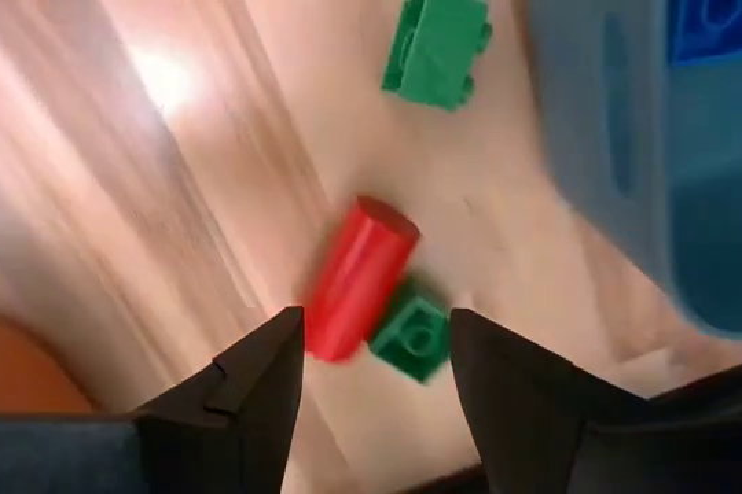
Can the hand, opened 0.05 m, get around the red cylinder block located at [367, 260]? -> Yes
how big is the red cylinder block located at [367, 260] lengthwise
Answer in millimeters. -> Around 65 mm long.
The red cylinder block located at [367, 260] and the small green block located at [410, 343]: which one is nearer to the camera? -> The red cylinder block is nearer the lens.
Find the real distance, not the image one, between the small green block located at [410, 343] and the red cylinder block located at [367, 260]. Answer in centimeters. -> That's roughly 4.7 cm.
